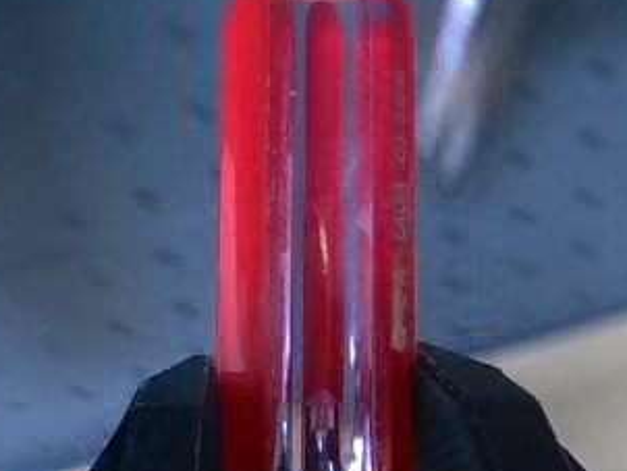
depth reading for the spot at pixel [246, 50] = 0.099 m
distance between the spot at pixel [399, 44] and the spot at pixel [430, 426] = 0.045 m
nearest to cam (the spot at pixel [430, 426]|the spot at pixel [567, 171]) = The spot at pixel [430, 426]
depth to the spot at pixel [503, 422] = 0.080 m
